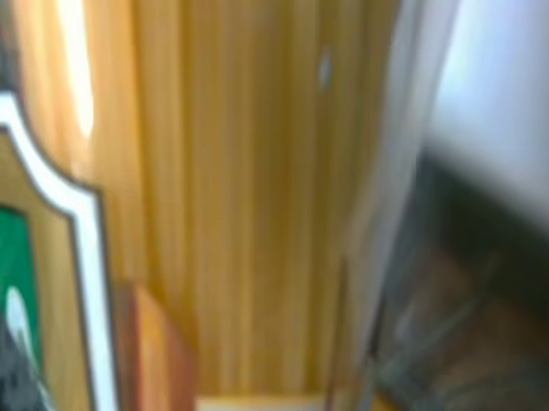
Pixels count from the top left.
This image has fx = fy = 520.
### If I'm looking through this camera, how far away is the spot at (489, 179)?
Close to 433 mm.

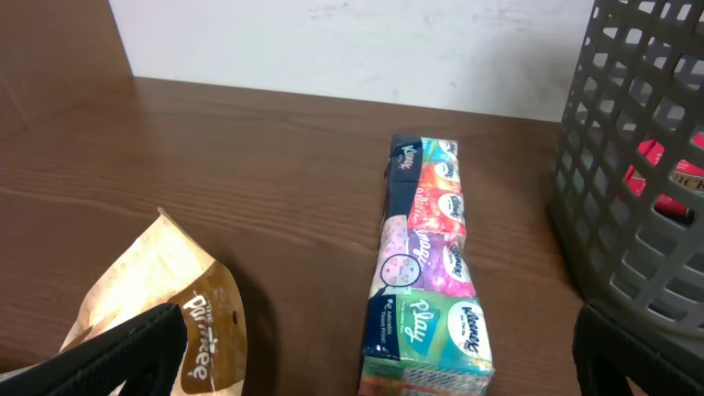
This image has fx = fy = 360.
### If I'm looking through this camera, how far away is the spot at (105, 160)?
Close to 444 mm.

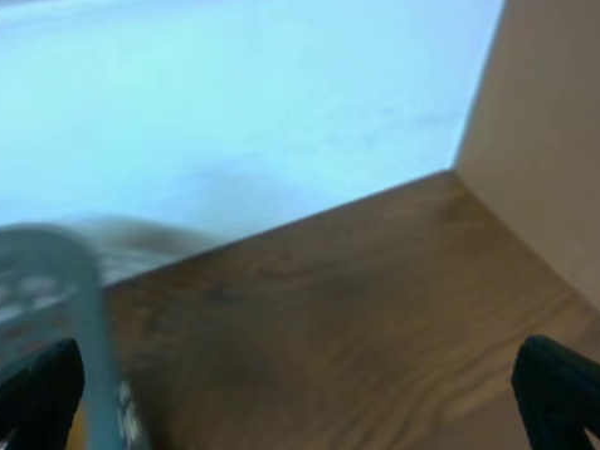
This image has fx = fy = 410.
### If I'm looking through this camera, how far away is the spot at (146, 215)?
Close to 536 mm.

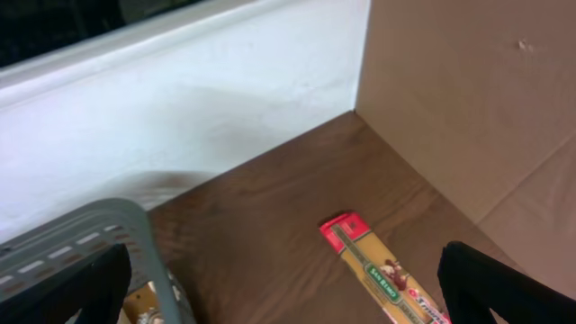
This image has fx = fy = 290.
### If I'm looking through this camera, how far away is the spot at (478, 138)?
Close to 518 mm.

